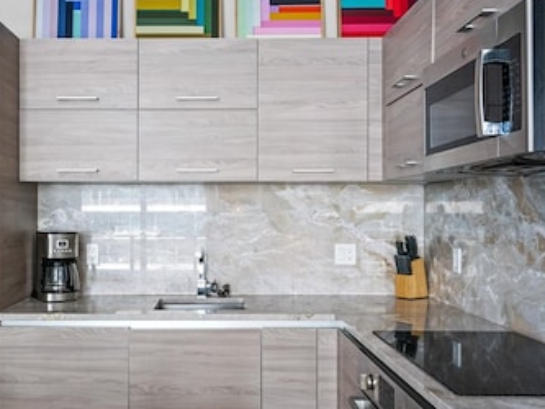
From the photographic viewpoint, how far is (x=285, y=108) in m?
2.98

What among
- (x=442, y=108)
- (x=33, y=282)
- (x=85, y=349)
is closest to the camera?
(x=442, y=108)

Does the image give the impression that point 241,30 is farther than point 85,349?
Yes

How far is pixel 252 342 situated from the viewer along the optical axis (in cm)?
266

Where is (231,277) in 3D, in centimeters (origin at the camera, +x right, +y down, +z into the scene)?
(-23, 39, 325)

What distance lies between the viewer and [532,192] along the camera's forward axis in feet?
7.58

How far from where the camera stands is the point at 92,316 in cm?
258

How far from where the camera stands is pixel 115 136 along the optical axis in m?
2.87

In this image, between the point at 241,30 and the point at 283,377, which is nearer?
the point at 283,377

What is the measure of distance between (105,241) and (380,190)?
4.92 feet

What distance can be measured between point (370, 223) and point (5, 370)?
1.97 m

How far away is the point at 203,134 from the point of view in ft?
9.61

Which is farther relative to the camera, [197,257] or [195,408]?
[197,257]

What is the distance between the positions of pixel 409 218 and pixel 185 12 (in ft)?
5.28

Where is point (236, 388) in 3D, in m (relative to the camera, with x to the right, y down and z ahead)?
(-0.16, 0.81, 2.65)

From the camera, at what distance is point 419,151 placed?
2.50 meters

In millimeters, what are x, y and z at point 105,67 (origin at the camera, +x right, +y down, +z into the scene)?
(-810, -662, 2866)

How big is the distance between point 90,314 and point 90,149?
0.81 meters

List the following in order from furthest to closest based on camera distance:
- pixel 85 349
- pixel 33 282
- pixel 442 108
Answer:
pixel 33 282 > pixel 85 349 > pixel 442 108

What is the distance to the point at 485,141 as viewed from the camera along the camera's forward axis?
182 centimetres

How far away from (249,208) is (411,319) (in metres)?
1.08

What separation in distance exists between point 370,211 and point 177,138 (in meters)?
1.13

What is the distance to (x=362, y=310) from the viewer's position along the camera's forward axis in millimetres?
2812
